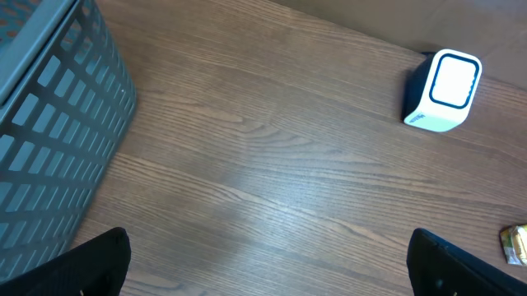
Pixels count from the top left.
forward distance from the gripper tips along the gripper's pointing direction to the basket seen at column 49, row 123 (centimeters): 15.5
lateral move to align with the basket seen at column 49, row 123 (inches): 7.7 left
